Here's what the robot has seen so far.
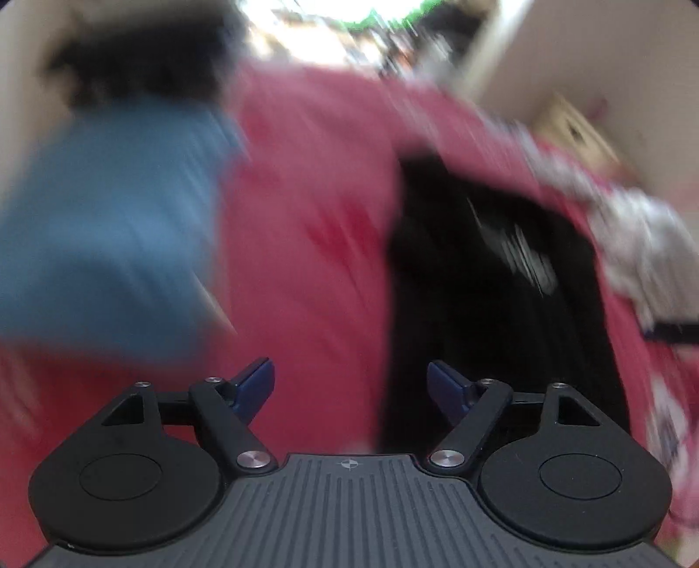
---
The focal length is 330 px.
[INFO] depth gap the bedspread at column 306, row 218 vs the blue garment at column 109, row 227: 151 mm.
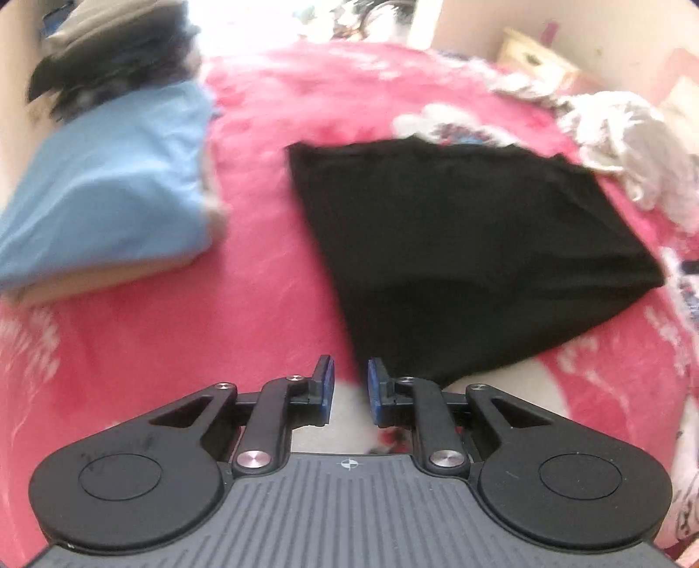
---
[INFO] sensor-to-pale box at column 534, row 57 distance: 1085 mm.
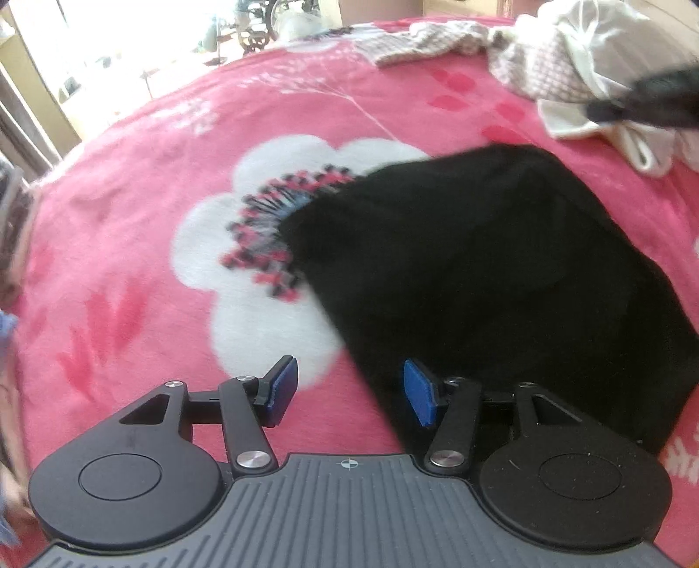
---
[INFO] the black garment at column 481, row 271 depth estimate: 188 mm.
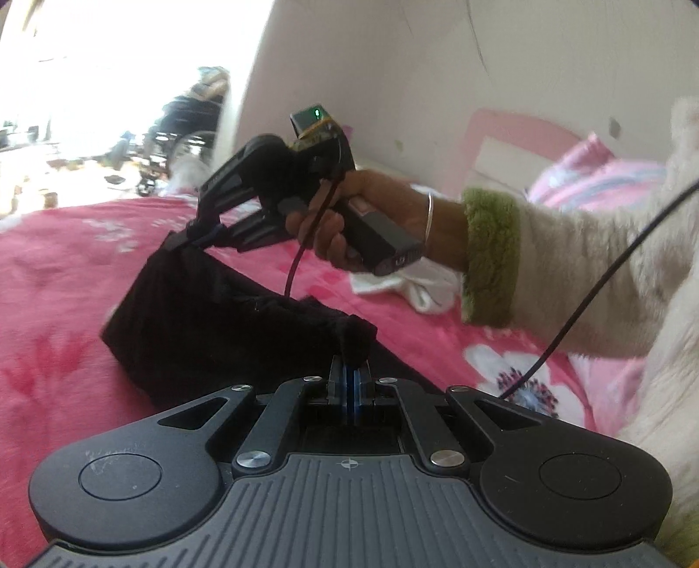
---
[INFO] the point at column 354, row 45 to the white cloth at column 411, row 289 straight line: 1758 mm.
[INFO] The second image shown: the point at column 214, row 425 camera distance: 75 mm.
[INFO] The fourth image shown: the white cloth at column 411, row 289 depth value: 580 mm.
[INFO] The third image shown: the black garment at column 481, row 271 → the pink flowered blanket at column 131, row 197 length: 368 mm.
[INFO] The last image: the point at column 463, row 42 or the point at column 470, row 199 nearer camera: The point at column 470, row 199.
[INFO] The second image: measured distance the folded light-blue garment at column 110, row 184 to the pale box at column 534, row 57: 1713 mm.
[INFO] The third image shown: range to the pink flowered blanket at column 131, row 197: 308 mm.
